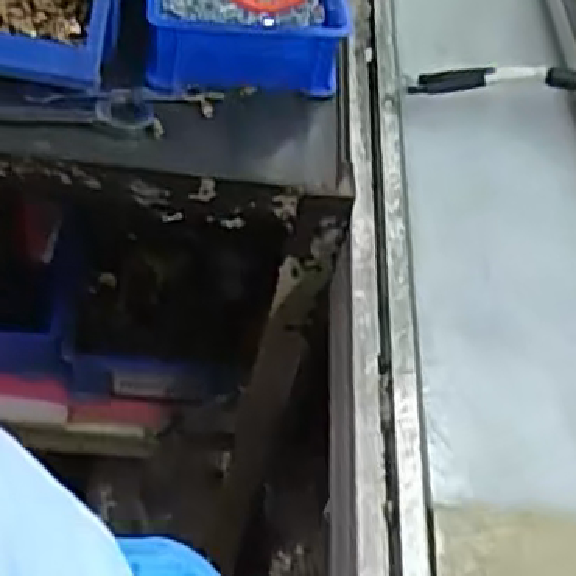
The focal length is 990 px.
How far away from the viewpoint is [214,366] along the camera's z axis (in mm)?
1037

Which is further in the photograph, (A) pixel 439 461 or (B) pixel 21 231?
(B) pixel 21 231

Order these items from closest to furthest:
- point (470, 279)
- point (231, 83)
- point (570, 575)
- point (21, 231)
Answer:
1. point (570, 575)
2. point (470, 279)
3. point (231, 83)
4. point (21, 231)

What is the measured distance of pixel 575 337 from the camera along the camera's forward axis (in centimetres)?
65.4

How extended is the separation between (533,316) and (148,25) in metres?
0.331

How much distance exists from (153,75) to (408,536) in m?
0.375

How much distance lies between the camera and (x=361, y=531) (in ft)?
1.848

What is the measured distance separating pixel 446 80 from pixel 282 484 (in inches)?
26.27

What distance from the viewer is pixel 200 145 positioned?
703mm

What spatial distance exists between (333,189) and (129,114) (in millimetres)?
161

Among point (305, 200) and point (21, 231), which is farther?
point (21, 231)

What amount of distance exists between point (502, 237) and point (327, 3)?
0.726 feet

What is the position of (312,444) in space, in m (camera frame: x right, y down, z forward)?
(0.029, 0.192, 1.238)

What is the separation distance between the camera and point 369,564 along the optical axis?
551 mm

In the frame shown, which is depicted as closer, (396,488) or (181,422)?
(396,488)

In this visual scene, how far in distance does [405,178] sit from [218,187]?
139 millimetres

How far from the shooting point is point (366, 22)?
0.844 meters

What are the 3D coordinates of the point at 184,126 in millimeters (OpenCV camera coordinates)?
(-75, -117, 710)

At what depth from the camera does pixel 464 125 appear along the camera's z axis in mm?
752

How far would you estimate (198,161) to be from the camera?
68.4 cm

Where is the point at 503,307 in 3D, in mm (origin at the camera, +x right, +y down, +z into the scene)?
(140, 12, 658)

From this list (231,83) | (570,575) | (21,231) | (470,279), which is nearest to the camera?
(570,575)

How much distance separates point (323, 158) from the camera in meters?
0.703
